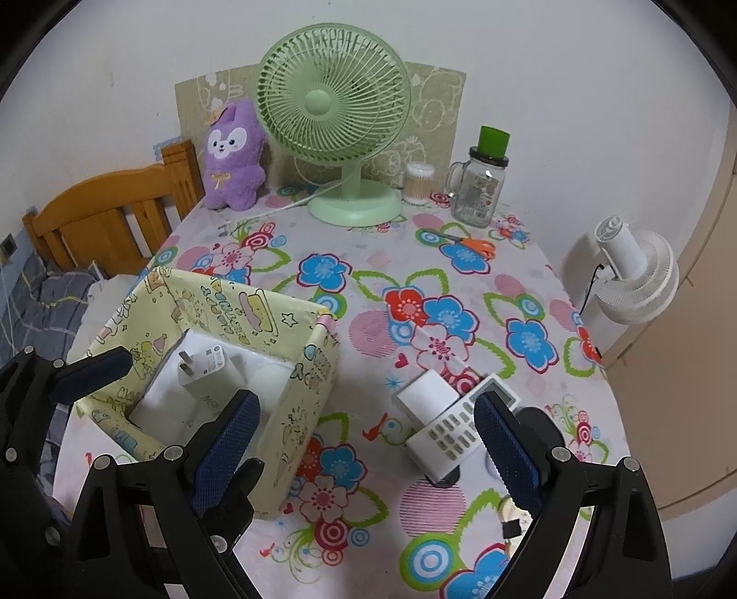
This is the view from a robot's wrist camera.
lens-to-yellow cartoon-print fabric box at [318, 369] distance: 19.2 cm
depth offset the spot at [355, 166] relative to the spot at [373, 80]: 18.2 cm
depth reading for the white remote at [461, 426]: 21.9 cm
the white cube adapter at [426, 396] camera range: 23.8 cm
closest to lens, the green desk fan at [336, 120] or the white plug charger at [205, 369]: The white plug charger
